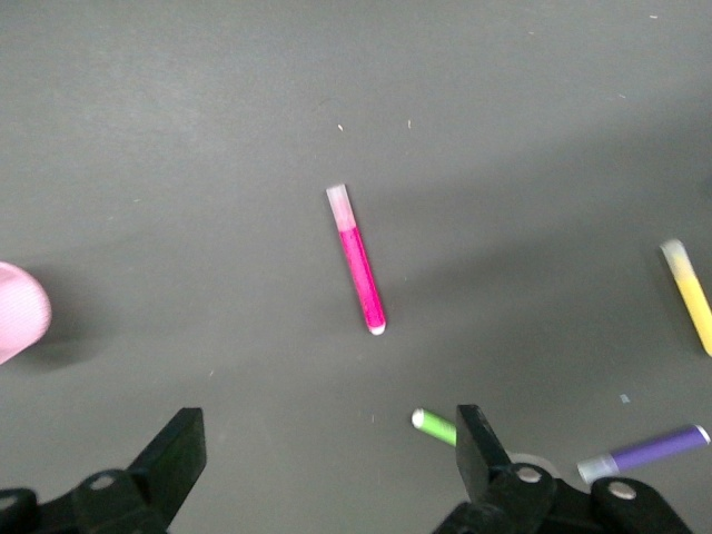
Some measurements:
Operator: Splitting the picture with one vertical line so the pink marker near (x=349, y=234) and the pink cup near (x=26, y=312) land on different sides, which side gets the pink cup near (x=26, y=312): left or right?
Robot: left
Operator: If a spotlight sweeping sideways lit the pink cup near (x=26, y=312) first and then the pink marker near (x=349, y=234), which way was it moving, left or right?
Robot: right
